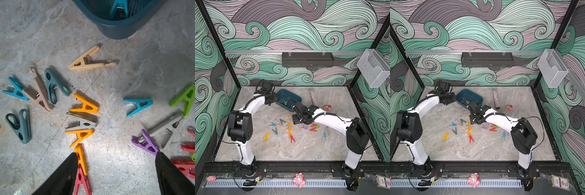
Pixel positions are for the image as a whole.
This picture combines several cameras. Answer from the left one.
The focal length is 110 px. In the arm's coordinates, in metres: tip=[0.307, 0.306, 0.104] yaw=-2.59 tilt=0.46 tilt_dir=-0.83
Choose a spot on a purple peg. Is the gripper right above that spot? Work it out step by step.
Purple peg: pixel (145, 143)
Going straight down, the gripper lands at: (118, 126)
Offset right in the image ≈ 0.045 m
Offset up in the image ≈ -0.023 m
Image right, in the arm's axes = (cos(yaw), sin(yaw)) = (cos(-2.59), sin(-2.59)) = (-0.852, -0.524)
Image up, in the arm's axes = (-sin(yaw), cos(yaw)) = (0.524, -0.852)
Move = offset right * image right + offset up * image up = 0.045 * (-0.852, -0.524) + (-0.023) * (0.524, -0.852) = (-0.050, -0.004) m
New position = tip + move = (0.307, 0.306) + (-0.050, -0.004) = (0.257, 0.302) m
Distance to move = sqrt((-0.050)^2 + (-0.004)^2) = 0.050 m
Lined up (within 0.02 m)? 0.050 >= 0.02, so no
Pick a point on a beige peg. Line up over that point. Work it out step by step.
Beige peg: pixel (92, 66)
Going straight down, the gripper lands at: (118, 126)
Offset right in the image ≈ -0.042 m
Offset up in the image ≈ 0.094 m
Image right, in the arm's axes = (cos(yaw), sin(yaw)) = (cos(-2.59), sin(-2.59)) = (-0.852, -0.524)
Image up, in the arm's axes = (-sin(yaw), cos(yaw)) = (0.524, -0.852)
Move = offset right * image right + offset up * image up = -0.042 * (-0.852, -0.524) + 0.094 * (0.524, -0.852) = (0.085, -0.058) m
New position = tip + move = (0.307, 0.306) + (0.085, -0.058) = (0.392, 0.248) m
Distance to move = sqrt(0.085^2 + (-0.058)^2) = 0.103 m
Lined up before the move (within 0.02 m)? 0.103 >= 0.02, so no
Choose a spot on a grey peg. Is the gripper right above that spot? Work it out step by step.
Grey peg: pixel (82, 120)
Going straight down, the gripper lands at: (118, 126)
Offset right in the image ≈ -0.060 m
Offset up in the image ≈ 0.011 m
Image right, in the arm's axes = (cos(yaw), sin(yaw)) = (cos(-2.59), sin(-2.59)) = (-0.852, -0.524)
Image up, in the arm's axes = (-sin(yaw), cos(yaw)) = (0.524, -0.852)
Move = offset right * image right + offset up * image up = -0.060 * (-0.852, -0.524) + 0.011 * (0.524, -0.852) = (0.057, 0.022) m
New position = tip + move = (0.307, 0.306) + (0.057, 0.022) = (0.364, 0.328) m
Distance to move = sqrt(0.057^2 + 0.022^2) = 0.061 m
Lined up (within 0.02 m)? 0.061 >= 0.02, so no
